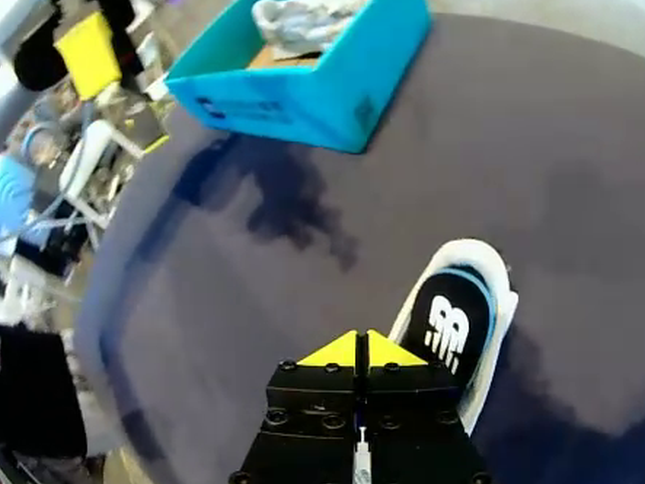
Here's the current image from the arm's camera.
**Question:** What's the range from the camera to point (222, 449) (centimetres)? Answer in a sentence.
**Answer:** The distance between the lens and point (222, 449) is 32.2 centimetres.

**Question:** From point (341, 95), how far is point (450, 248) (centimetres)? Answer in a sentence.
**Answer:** Point (341, 95) and point (450, 248) are 20.2 centimetres apart.

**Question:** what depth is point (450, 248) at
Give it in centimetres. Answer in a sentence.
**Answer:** Seen from the camera, point (450, 248) lies at a depth of 18.1 centimetres.

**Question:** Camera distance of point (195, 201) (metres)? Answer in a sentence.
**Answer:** The camera sees point (195, 201) at a depth of 0.486 metres.

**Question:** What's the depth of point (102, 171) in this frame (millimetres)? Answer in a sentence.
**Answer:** In this image, the depth of point (102, 171) is roughly 2469 millimetres.

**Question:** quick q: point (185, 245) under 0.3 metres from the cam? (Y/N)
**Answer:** N

